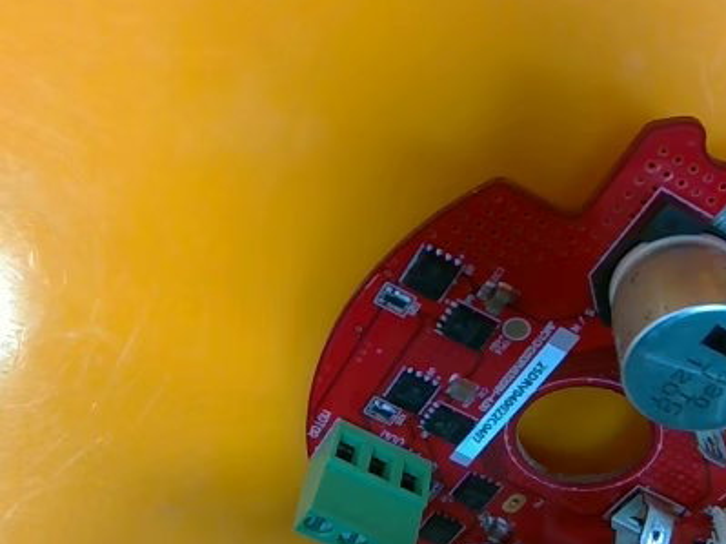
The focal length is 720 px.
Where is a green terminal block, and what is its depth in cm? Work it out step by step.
Location: (366, 488)
Endpoints: (309, 472), (422, 523)
Size in the image = √((422 - 309)² + (523 - 472)²) = 124 px
Real size ≈ 1.7 cm
Depth = focal length · real size / size in the image = 720 · 1.7 / 124 = 9.9 cm
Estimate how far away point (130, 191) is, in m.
0.086
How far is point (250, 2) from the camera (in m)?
0.077
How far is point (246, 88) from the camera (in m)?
0.081
